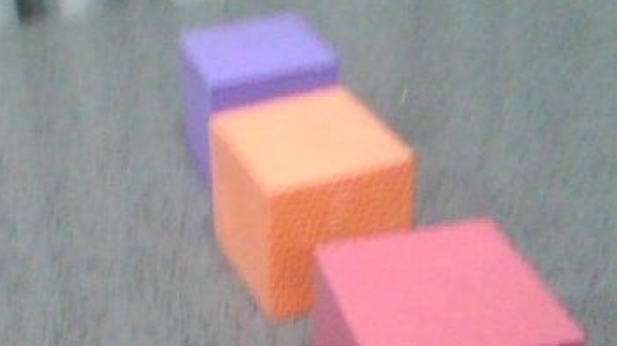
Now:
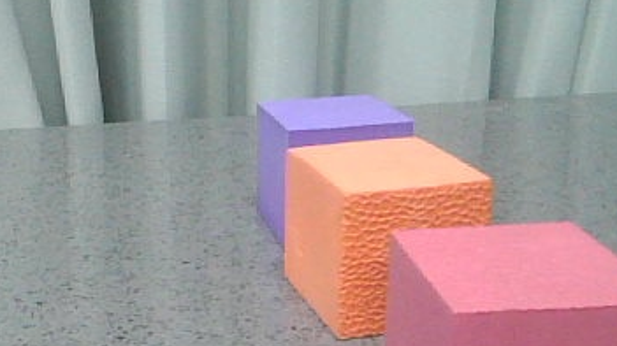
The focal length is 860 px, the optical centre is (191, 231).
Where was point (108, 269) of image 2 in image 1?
[37, 242]
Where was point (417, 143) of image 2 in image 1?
[341, 101]
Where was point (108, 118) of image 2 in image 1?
[23, 11]
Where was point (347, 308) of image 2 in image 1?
[276, 297]
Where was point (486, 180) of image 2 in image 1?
[406, 158]
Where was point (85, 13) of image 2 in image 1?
out of view
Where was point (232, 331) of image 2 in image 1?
[167, 317]
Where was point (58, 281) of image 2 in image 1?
out of view
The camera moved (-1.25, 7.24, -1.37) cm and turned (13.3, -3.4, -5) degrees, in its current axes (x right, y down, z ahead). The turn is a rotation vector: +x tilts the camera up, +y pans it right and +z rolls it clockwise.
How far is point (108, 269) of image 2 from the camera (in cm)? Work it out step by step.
Match in image 1: (37, 242)
Lens distortion: small
Without the rotation = (37, 242) rotated by (-13.3, 3.4, 5) degrees = (76, 433)
Parallax in y = 433 - 269 = 164 px
Pixels from centre = 433 - 231 = 202 px
Depth = (focal length * move down - pixels from centre * move ahead) / parallax = (860 * 7.24 - 202 * (-1.37)) / 164 = (6226.4 - (-276.74)) / 164 = 6503.14 / 164 = 39.7 cm
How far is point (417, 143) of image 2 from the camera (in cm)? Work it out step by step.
Match in image 1: (341, 101)
Lens distortion: small
Without the rotation = (341, 101) rotated by (-13.3, 3.4, 5) degrees = (395, 317)
Parallax in y = 317 - 143 = 174 px
Pixels from centre = 317 - 231 = 86 px
Depth = (focal length * move down - pixels from centre * move ahead) / parallax = (860 * 7.24 - 86 * (-1.37)) / 174 = (6226.4 - (-117.82)) / 174 = 6344.22 / 174 = 36.5 cm
